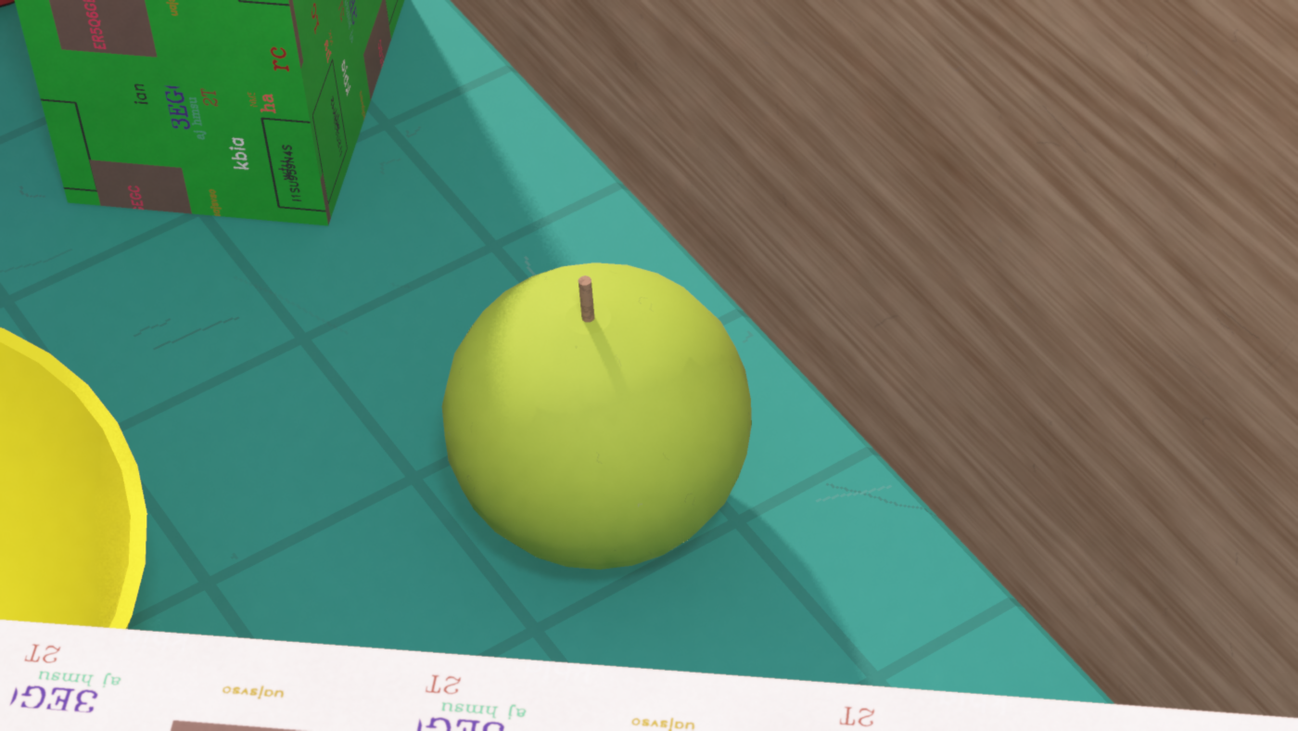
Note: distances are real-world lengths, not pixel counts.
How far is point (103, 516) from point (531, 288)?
9.3 cm

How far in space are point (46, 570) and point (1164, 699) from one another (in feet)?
2.02

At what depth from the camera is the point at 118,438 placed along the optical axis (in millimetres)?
588

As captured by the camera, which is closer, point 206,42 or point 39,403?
point 39,403

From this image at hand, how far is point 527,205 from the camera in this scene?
27.07 inches

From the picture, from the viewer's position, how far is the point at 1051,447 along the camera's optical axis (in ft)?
3.69

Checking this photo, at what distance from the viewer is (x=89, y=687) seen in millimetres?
389

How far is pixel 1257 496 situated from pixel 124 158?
0.46 metres

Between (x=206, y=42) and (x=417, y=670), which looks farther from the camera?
(x=206, y=42)

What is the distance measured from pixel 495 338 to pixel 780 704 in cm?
21.9

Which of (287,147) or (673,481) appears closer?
(673,481)

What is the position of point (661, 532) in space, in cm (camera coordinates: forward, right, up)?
(59.1, 0.2, -3.2)

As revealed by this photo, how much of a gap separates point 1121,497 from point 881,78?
172mm

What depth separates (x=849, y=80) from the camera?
1134mm

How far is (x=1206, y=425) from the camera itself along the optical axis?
101.8 cm

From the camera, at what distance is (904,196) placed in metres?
1.14

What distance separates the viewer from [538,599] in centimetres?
61.2

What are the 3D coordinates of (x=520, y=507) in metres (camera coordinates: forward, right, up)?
(0.587, -0.024, -0.027)

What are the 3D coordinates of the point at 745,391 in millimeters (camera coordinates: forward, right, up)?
(600, 19, -5)

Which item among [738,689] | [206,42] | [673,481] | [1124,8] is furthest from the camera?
[1124,8]

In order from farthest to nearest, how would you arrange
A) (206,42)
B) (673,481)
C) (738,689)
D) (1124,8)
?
(1124,8), (206,42), (673,481), (738,689)

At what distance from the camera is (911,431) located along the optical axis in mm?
1224

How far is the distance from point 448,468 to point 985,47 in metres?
0.45
